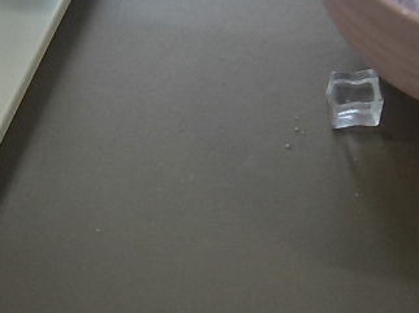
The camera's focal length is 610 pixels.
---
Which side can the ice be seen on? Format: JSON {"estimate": "right"}
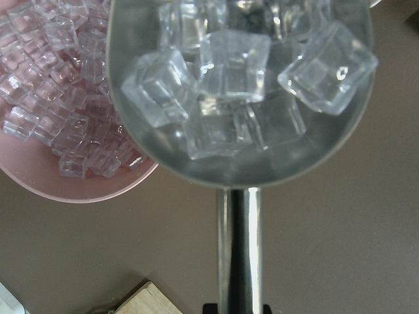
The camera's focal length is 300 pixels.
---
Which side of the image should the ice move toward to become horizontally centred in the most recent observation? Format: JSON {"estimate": "left"}
